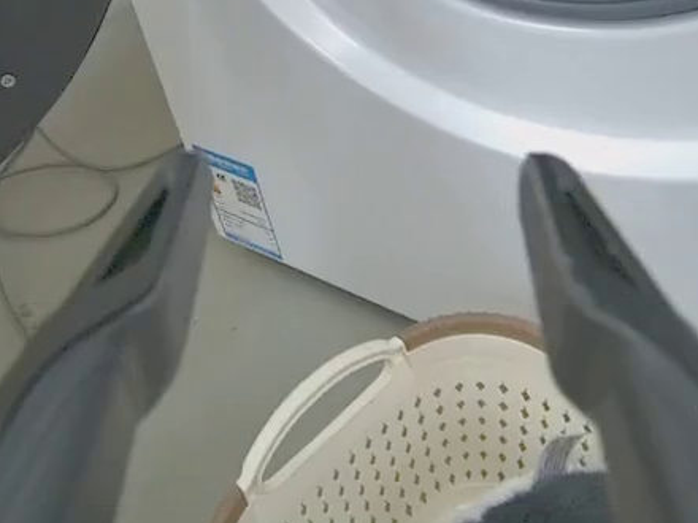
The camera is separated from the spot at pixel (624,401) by 8 centimeters.
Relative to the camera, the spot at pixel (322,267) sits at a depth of 64 centimeters.
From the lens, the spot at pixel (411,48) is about 44 centimeters away.
